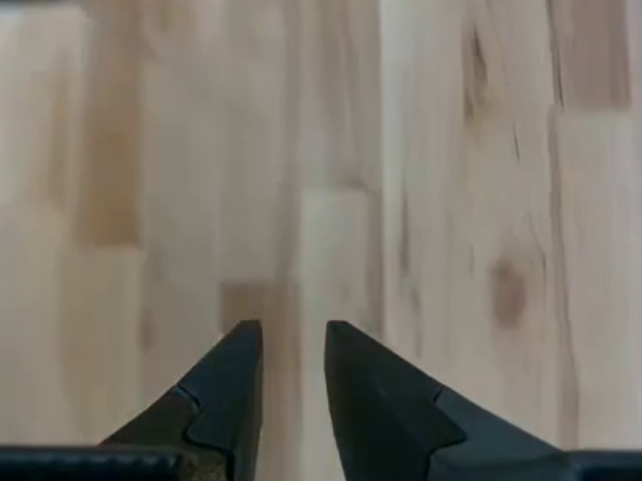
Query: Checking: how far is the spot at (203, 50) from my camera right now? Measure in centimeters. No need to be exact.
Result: 29 centimeters
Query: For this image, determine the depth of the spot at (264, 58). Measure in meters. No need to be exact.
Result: 0.29 meters
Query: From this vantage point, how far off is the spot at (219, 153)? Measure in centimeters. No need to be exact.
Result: 28 centimeters
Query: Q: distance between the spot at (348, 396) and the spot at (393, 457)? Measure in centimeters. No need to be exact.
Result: 2 centimeters
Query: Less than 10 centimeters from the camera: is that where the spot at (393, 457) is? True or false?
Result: true
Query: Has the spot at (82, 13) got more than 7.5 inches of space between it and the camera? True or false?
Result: true
